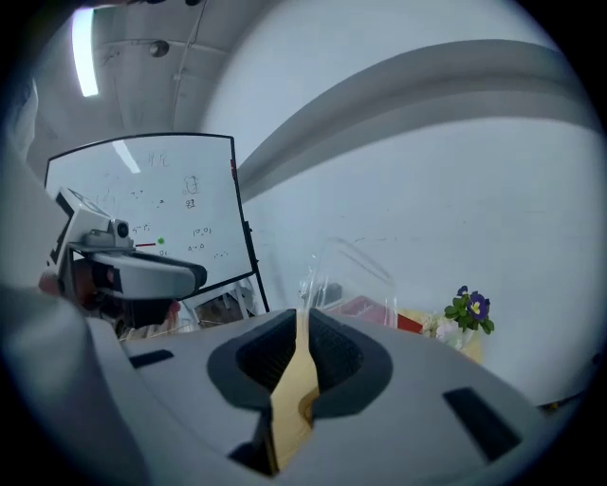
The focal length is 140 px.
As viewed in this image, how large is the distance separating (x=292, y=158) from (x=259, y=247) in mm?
694

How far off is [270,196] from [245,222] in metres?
0.226

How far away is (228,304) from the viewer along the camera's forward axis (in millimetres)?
2037

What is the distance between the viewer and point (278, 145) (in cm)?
60.5

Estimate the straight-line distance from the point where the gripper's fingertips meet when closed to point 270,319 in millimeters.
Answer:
22

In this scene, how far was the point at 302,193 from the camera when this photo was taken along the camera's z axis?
0.670m

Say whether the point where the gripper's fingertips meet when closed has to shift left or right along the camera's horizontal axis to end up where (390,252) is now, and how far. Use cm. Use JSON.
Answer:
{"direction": "right", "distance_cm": 30.7}

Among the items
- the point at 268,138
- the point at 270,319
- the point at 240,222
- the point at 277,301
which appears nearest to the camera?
the point at 270,319

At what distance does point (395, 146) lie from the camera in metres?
0.352

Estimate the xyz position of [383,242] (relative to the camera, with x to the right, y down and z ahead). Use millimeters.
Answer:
(279, 9, 454)

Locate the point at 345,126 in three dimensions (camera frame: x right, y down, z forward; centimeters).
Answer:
(16.1, -42.6, 44.1)

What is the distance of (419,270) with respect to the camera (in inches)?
14.96

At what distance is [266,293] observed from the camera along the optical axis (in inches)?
46.68

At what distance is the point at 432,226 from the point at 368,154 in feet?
1.021

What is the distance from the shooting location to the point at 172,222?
54.8cm

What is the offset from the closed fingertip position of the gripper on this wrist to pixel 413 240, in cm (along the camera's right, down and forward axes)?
(35.4, -5.1, 27.7)

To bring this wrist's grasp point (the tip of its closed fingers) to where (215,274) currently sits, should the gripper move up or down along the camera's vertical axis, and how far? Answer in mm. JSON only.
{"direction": "down", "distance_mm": 135}

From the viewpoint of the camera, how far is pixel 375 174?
0.423m

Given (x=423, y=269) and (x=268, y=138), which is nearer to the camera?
(x=423, y=269)

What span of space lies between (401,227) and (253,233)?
1006 mm

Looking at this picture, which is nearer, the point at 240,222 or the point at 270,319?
the point at 270,319

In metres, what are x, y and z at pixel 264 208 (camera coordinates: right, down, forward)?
(-0.261, -0.214, 0.930)

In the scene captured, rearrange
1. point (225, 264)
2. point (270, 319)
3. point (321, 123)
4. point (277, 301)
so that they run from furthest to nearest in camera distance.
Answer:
point (277, 301) → point (225, 264) → point (321, 123) → point (270, 319)

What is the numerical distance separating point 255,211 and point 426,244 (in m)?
1.011

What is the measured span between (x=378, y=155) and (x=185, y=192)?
2.855ft

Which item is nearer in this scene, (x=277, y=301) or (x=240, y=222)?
(x=240, y=222)

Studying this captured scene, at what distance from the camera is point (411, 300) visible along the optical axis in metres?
0.409
